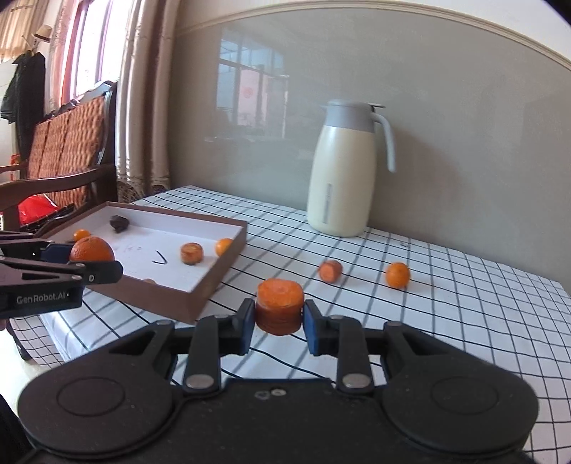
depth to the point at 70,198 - 0.89 m
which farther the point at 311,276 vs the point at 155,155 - the point at 155,155
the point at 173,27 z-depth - 0.60 m
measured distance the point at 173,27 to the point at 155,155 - 0.45 m
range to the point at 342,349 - 0.07 m
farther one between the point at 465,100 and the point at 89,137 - the point at 89,137
